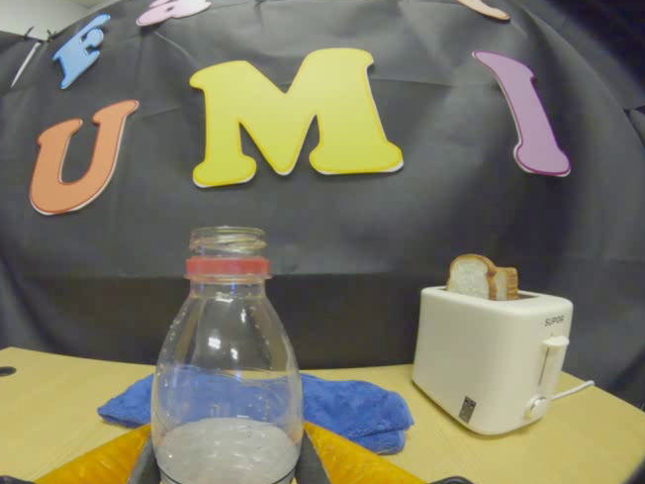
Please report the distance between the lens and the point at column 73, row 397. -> 30.7cm.
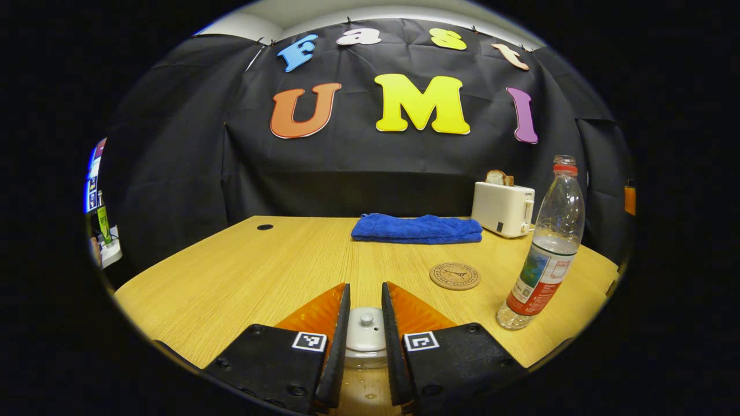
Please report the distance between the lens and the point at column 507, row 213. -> 39.4cm.
